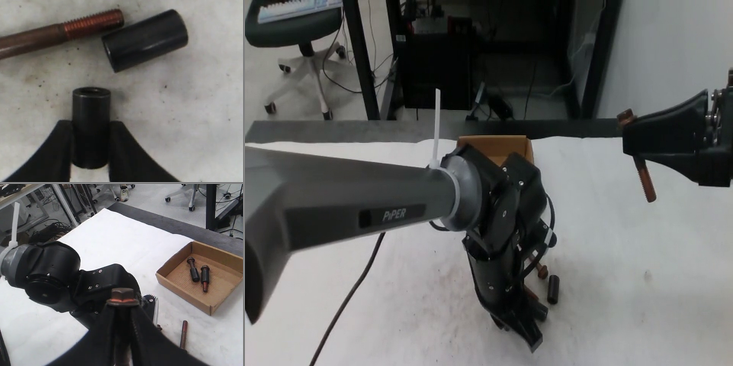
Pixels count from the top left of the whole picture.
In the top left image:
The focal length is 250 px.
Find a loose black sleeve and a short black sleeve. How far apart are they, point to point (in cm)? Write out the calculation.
Loose black sleeve: at (146, 40), depth ≈ 10.5 cm
Short black sleeve: at (91, 102), depth ≈ 10.4 cm
Offset in the image plane ≈ 3.4 cm
Depth offset = 10.5 - 10.4 = 0.1 cm
Straight-line distance = sqrt(offset in the image plane^2 + depth offset^2) = sqrt(3.4^2 + 0.1^2) = 3.4 cm
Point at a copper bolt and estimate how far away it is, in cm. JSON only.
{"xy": [37, 41], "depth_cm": 11.0}
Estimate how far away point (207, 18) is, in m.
0.119
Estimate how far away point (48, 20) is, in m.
0.119
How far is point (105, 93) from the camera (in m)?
0.110
